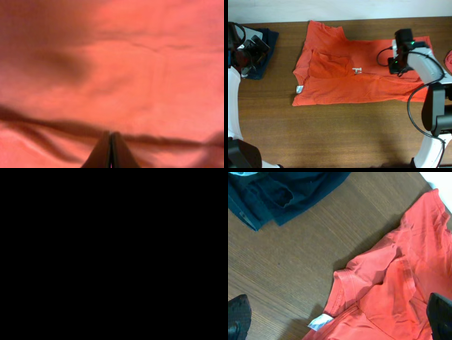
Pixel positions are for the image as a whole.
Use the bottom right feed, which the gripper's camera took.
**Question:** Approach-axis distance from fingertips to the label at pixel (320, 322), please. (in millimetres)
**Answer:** 150 millimetres

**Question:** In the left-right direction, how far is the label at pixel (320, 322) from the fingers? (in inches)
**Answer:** Left 1.3 inches

